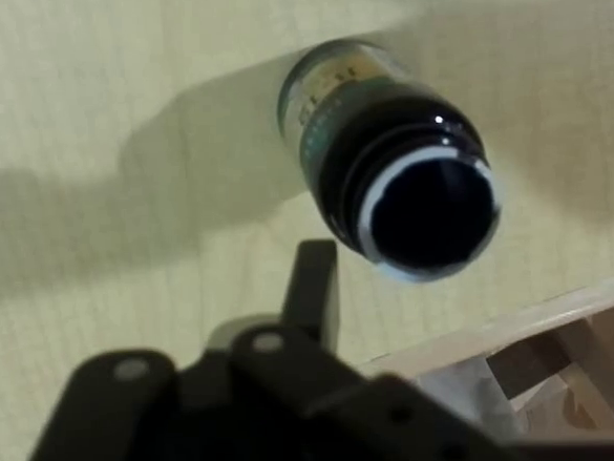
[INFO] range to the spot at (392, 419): 9.2 centimetres
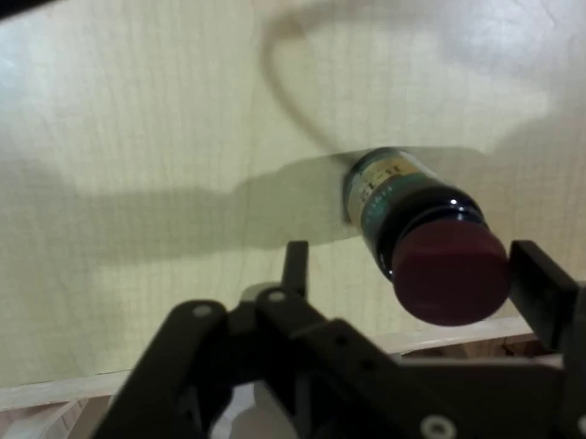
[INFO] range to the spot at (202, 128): 21.7 centimetres
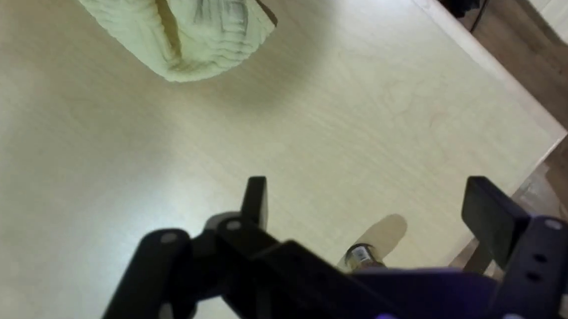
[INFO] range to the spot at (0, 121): 43.8 centimetres
